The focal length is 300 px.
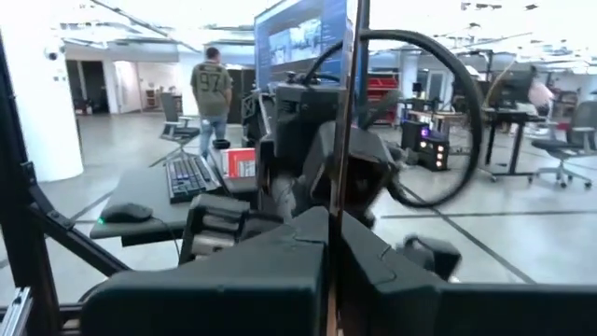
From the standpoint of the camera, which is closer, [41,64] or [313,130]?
[313,130]

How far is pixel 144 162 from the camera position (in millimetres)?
4244

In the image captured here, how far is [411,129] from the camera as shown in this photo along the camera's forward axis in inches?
194.48

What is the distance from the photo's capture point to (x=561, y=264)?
90.65 inches

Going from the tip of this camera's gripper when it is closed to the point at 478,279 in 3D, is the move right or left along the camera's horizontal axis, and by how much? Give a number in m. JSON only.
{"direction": "right", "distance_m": 1.251}

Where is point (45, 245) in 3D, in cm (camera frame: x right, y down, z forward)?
(-37.9, 11.4, 45.1)

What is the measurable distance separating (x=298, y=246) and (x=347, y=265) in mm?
14

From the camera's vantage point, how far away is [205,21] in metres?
4.701

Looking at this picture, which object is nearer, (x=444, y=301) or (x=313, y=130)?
(x=444, y=301)

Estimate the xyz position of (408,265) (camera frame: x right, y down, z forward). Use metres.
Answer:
(0.024, 0.021, 0.065)

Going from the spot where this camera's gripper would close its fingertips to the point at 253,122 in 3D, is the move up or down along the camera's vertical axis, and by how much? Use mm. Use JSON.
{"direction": "up", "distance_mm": 99}

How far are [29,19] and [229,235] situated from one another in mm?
4370

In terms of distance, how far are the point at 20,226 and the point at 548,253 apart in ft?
10.536

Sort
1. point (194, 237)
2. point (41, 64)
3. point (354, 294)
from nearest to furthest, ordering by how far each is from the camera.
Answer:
1. point (354, 294)
2. point (194, 237)
3. point (41, 64)

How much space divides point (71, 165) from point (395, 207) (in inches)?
152.57

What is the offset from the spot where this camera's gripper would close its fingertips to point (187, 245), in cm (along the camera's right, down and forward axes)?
(-7.4, 2.5, 6.4)

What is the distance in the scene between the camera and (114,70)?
486.2cm

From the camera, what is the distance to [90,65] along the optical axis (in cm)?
486.8

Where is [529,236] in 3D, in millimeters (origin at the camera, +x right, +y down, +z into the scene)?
(2078, 605, 2718)

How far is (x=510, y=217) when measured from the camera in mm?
3075

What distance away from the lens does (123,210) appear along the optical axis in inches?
29.73

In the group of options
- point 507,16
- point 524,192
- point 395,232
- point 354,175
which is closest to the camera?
point 354,175

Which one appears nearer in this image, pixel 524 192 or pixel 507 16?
pixel 524 192

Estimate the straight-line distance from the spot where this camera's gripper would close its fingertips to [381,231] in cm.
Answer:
283.7

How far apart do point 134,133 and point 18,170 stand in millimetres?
5432

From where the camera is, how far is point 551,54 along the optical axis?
4539 mm

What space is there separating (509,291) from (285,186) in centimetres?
23.1
